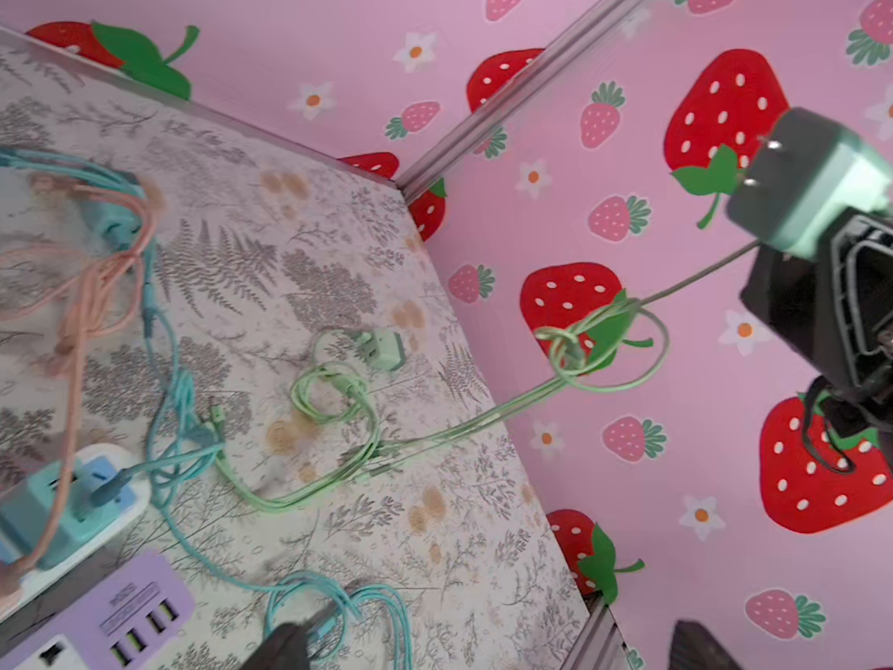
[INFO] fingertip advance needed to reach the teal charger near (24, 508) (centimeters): 14.1
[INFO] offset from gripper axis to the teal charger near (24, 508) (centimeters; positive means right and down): -22.6, 9.5
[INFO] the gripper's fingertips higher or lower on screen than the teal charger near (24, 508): lower
